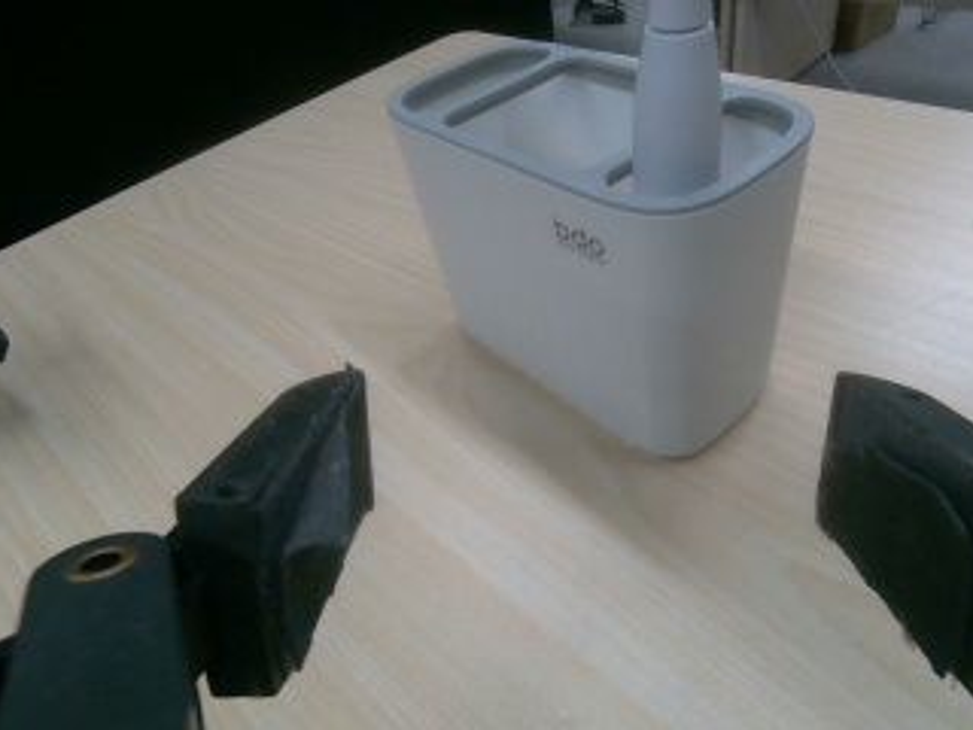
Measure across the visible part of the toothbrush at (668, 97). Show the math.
True size ≈ 2.0 cm
Opposite edges: (637, 97), (719, 97)
Apparent size = 719 - 637 = 82 px
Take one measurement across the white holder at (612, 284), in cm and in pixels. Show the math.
True size ≈ 13.8 cm
Opposite edges: (427, 217), (784, 282)
Apparent size = sqrt((784 - 427)^2 + (282 - 217)^2) = 363 px
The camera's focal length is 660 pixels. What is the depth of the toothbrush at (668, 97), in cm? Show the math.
Depth = focal length * true size / apparent size = 660 * 2.0 / 82 = 16.1 cm
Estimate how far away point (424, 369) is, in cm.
30.6
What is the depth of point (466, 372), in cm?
30.1
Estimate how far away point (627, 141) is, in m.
0.262
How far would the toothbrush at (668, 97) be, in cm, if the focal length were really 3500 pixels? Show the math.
Depth = focal length * true size / apparent size = 3500 * 2.0 / 82 = 85.4 cm
